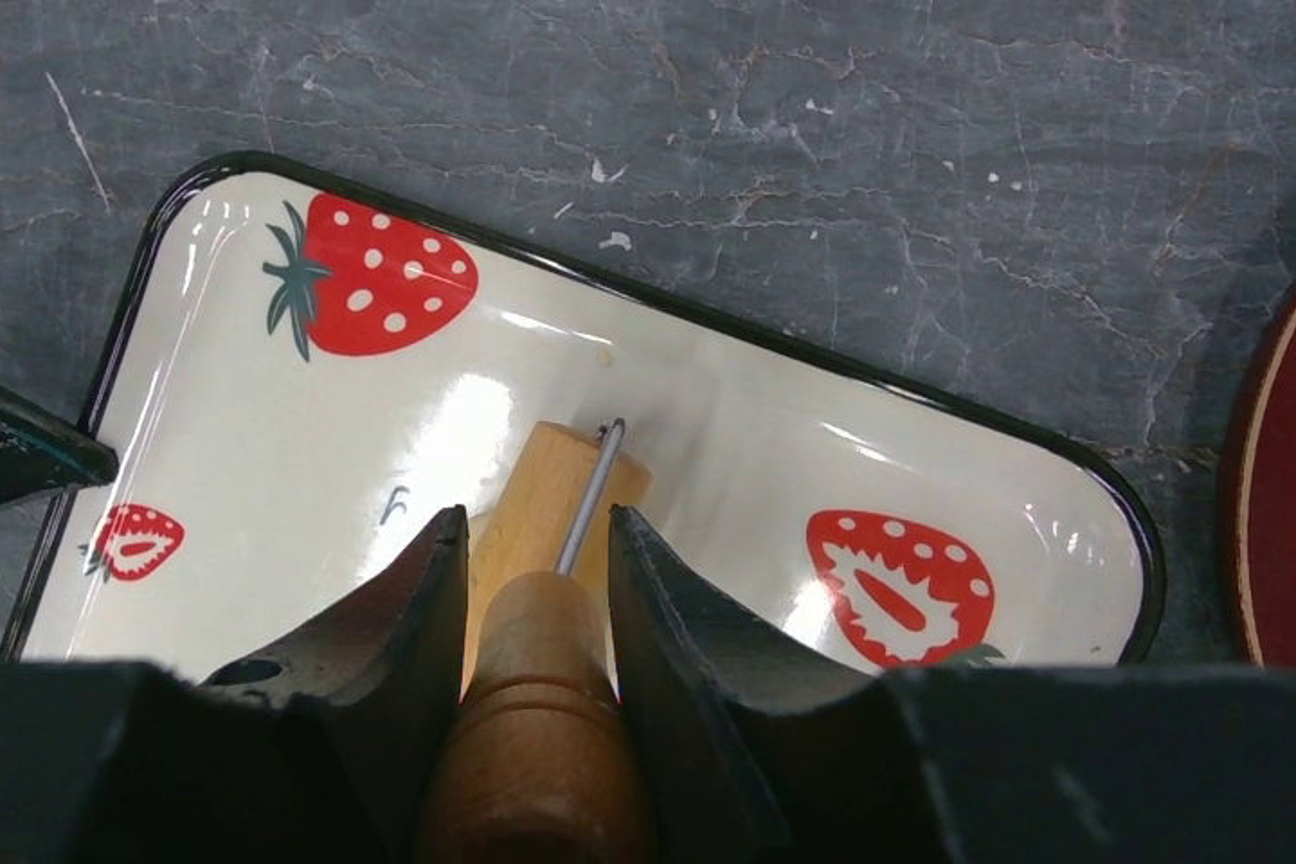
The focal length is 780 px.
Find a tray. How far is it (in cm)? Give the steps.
Location: (929, 535)
Endpoints: (92, 401), (1151, 522)
Size in pixels = √((1151 − 92)² + (522 − 401)²) = 1066 px
Actual size ≈ 35.5 cm
Distance from the camera = focal length × actual size ÷ size in pixels = 780 × 35.5 ÷ 1066 = 26.0 cm
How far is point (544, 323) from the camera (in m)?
0.269
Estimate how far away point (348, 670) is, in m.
0.074
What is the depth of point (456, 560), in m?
0.117
